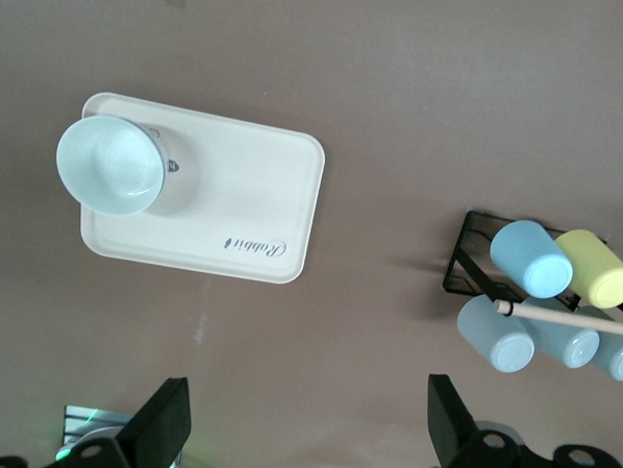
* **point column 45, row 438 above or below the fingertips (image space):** below
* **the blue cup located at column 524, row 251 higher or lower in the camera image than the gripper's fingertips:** higher
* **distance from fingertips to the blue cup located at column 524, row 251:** 382mm
